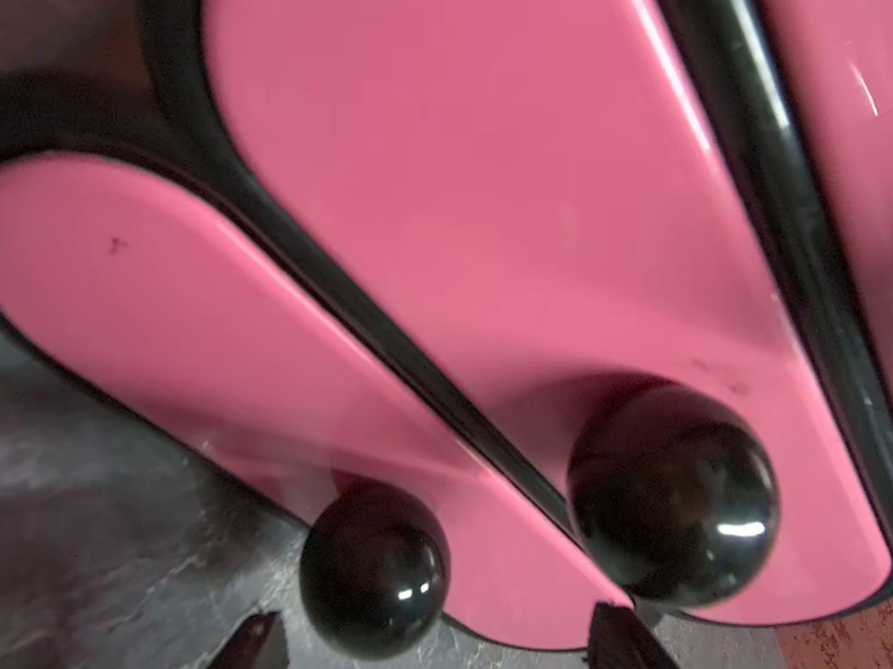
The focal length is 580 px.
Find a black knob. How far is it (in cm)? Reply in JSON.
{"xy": [374, 565], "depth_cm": 10.8}
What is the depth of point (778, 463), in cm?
10.2
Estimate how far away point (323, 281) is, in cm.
8.6
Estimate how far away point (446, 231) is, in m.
0.077
